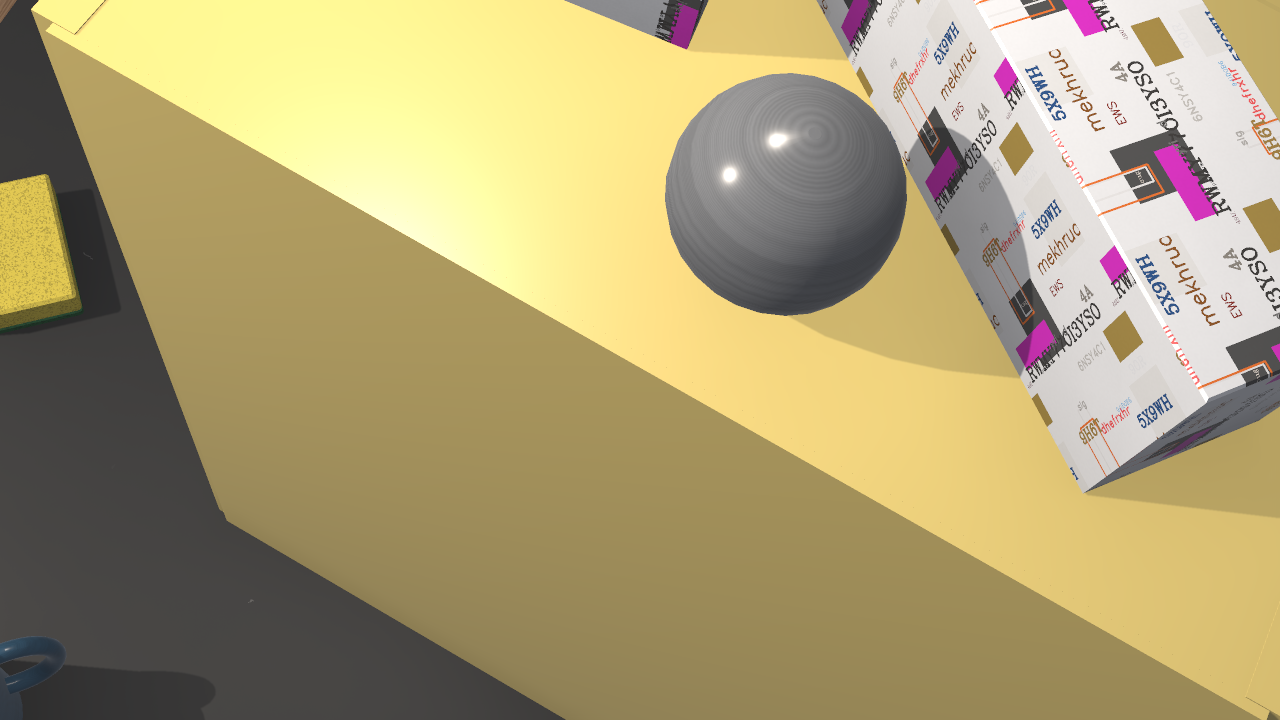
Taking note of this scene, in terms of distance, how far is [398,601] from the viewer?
85.6cm

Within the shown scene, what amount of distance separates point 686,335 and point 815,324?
39mm

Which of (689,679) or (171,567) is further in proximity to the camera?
(171,567)

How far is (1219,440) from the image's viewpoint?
451 millimetres

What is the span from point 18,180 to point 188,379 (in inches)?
13.24

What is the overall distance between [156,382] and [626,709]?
0.365m

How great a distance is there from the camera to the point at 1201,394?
371 mm

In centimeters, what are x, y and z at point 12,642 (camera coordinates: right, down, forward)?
(-32.0, 14.4, 77.6)

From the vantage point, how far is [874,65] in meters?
0.469

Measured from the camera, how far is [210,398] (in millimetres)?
697

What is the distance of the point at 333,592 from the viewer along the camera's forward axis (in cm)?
90.3

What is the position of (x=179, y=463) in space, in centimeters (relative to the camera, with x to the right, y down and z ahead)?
(-27.8, 6.3, 92.0)

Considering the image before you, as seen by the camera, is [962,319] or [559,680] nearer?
[962,319]

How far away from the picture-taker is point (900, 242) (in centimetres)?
46.1

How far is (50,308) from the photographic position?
3.036 ft

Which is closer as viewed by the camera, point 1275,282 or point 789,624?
point 1275,282

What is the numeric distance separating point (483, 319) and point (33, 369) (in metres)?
0.568

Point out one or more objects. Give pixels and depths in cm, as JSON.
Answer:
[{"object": "ball", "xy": [786, 194], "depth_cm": 39.0}]
